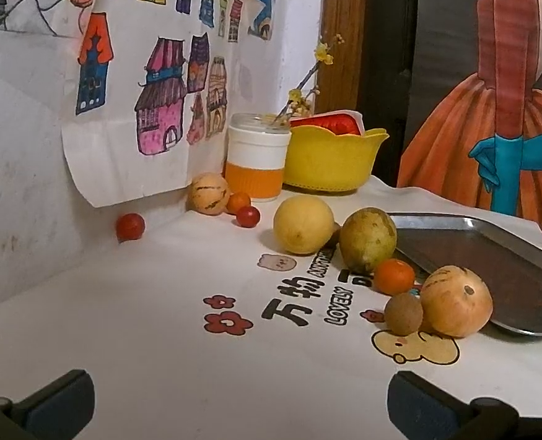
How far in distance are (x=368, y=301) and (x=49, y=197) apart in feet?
0.828

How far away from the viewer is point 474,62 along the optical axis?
3.126 ft

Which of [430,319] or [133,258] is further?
[133,258]

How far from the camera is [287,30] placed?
826 millimetres

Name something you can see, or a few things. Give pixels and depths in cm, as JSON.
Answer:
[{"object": "white printed tablecloth", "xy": [175, 379], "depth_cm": 22.3}, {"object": "small orange fruit", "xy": [394, 277], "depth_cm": 35.6}]

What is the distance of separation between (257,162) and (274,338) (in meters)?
0.353

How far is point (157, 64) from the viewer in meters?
0.399

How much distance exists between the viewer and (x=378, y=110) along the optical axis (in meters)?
1.035

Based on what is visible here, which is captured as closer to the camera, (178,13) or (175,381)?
(175,381)

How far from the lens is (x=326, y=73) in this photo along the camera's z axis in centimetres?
82.9

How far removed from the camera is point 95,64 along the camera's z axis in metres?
0.328

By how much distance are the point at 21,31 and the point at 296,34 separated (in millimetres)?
656

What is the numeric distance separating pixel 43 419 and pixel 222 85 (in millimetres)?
526

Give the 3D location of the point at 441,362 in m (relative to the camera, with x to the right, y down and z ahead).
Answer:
(0.110, 0.088, 0.268)

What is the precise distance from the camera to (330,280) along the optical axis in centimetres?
37.9

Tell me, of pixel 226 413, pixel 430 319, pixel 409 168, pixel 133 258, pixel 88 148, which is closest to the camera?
pixel 226 413

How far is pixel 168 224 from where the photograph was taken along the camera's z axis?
18.48 inches

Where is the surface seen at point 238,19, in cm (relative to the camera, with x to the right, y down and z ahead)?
(-4.2, -27.9, 59.3)
